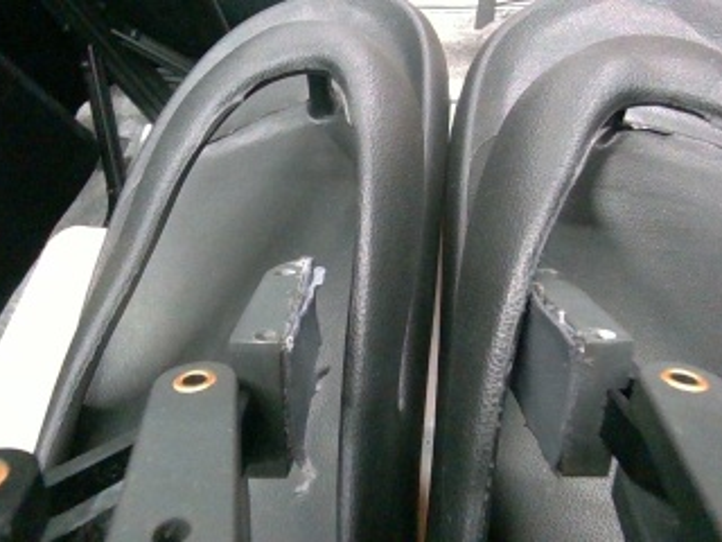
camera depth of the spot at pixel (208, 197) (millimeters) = 172
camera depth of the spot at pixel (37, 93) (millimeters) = 1137
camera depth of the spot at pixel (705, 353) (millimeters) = 140
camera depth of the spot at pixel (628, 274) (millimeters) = 154
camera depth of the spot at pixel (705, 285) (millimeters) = 152
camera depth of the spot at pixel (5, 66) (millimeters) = 1067
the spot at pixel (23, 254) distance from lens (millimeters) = 1163
